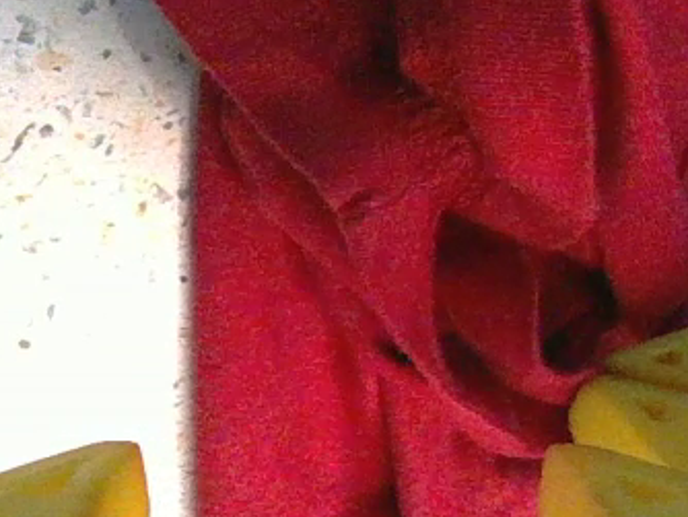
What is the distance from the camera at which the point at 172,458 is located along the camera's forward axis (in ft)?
0.53

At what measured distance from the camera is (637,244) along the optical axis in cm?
14.9

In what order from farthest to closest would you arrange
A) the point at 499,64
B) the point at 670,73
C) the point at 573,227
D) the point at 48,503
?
the point at 670,73, the point at 573,227, the point at 499,64, the point at 48,503

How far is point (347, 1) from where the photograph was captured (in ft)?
0.39

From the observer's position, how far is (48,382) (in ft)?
0.46

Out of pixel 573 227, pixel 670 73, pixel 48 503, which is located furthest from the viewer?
pixel 670 73

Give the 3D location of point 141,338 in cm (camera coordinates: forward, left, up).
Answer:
(15.0, 3.8, -1.5)

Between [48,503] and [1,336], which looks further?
[1,336]

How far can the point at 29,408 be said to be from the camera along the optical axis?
0.14 metres

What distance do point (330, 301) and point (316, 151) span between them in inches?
2.29

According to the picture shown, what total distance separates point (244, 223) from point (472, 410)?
0.180ft

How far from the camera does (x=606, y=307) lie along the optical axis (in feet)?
0.55

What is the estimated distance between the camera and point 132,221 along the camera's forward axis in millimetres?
143

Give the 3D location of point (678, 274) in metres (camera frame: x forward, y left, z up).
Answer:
(0.161, -0.067, -0.003)

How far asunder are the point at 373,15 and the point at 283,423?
90mm

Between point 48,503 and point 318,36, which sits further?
point 318,36

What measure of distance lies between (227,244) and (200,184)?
0.01m

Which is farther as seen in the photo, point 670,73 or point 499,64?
point 670,73

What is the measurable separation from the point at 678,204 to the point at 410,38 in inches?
2.59

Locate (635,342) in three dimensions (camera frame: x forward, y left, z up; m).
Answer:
(0.170, -0.061, -0.017)

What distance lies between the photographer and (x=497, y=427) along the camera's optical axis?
155mm

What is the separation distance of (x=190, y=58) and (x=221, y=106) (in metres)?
0.01

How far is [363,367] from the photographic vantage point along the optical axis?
0.589 feet
